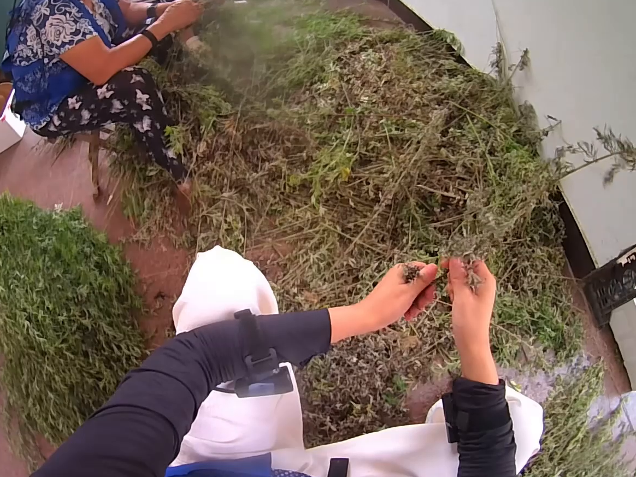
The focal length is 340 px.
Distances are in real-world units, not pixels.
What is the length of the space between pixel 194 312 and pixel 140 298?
2.151 ft

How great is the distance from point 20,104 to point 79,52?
0.343 metres

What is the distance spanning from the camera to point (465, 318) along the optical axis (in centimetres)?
33.5

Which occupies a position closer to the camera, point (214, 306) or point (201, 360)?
point (201, 360)

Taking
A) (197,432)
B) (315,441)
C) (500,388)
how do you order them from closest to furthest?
(500,388)
(197,432)
(315,441)

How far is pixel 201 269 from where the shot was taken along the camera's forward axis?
43.8 cm

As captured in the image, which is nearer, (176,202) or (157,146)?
(157,146)

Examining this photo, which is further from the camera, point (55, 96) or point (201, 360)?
point (55, 96)

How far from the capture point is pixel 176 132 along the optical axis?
0.856 meters

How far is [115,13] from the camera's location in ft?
2.634

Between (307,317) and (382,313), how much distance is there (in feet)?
0.290

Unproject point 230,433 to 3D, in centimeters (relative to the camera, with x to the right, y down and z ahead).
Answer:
(-10.8, 26.0, 38.0)

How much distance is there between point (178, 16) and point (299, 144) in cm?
58.2

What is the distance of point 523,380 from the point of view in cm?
81.8

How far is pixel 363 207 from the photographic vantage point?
38.23 inches

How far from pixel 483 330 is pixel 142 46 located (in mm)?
996

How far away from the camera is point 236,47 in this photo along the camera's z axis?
137.7 centimetres

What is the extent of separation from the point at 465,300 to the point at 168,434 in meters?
0.321

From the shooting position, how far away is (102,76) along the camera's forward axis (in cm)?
69.8

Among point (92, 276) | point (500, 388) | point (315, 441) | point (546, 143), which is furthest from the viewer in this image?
point (546, 143)

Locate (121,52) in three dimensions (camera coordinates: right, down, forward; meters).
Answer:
(-0.509, -0.516, 0.688)

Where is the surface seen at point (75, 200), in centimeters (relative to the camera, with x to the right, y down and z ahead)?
(-99.3, -16.7, 111.7)

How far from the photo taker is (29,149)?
1.304 meters
